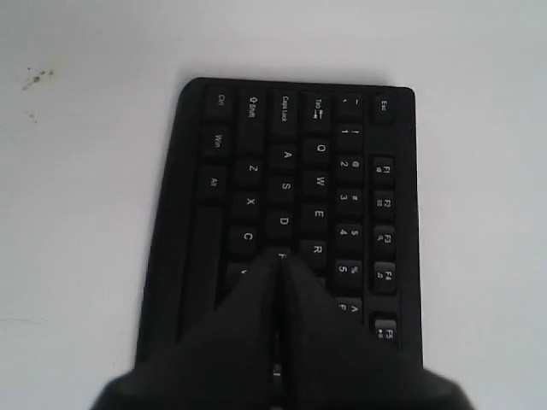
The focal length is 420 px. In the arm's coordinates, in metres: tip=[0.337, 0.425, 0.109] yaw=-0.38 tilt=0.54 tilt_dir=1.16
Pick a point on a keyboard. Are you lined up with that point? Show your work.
Keyboard: pixel (284, 166)
Going straight down, the gripper lands at: (267, 287)
Offset right in the image ≈ 0.007 m
Offset up in the image ≈ 0.066 m
Image right, in the arm's axes = (cos(yaw), sin(yaw)) = (cos(-0.38), sin(-0.38)) = (0.929, -0.371)
Image up, in the arm's axes = (-sin(yaw), cos(yaw)) = (0.371, 0.929)
Move = offset right * image right + offset up * image up = 0.007 * (0.929, -0.371) + 0.066 * (0.371, 0.929) = (0.031, 0.059) m
Target = tip + move = (0.337, 0.425) + (0.031, 0.059) = (0.368, 0.484) m
Distance to move = sqrt(0.031^2 + 0.059^2) = 0.067 m
Lined up (within 0.02 m)? 0.067 >= 0.02, so no
